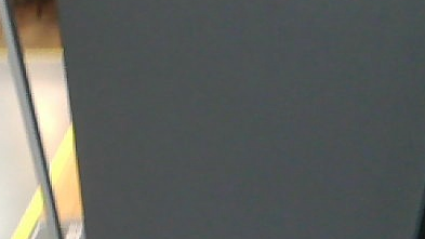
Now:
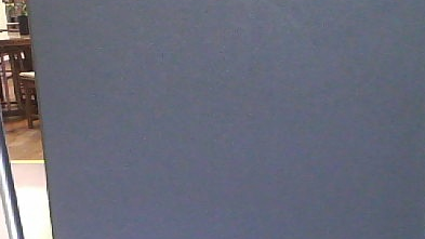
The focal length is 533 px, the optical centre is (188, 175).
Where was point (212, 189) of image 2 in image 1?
[227, 119]
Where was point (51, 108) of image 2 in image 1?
[72, 39]
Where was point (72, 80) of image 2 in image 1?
[93, 11]
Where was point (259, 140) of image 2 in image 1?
[273, 73]
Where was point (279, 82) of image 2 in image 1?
[297, 16]
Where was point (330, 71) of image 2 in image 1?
[348, 6]
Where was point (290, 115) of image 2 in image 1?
[305, 49]
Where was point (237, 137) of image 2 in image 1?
[253, 70]
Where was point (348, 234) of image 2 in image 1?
[354, 162]
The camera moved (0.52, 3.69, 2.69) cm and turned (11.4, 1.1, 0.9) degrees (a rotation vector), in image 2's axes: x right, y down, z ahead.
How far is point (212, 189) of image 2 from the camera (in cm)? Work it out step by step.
Same point in image 1: (227, 119)
Lens distortion: small
Corrected for the turn = (227, 119) rotated by (-11.4, -1.1, -0.9) degrees = (217, 225)
Disparity in y = 225 - 189 = 36 px
Pixels from centre = 225 - 175 = 50 px
Depth = (focal length × move down - pixels from centre × move ahead) / disparity = (533 × 3.69 - 50 × 2.69) / 36 = (1966.77 - 134.5) / 36 = 1832.27 / 36 = 50.9 cm
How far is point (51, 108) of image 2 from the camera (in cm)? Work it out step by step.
Same point in image 1: (72, 39)
Lens distortion: small
Corrected for the turn = (72, 39) rotated by (-11.4, -1.1, -0.9) degrees = (64, 149)
Disparity in y = 149 - 108 = 41 px
Pixels from centre = 149 - 175 = -26 px
Depth = (focal length × move down - pixels from centre × move ahead) / disparity = (533 × 3.69 - (-26) × 2.69) / 41 = (1966.77 - (-69.94)) / 41 = 2036.71 / 41 = 49.7 cm
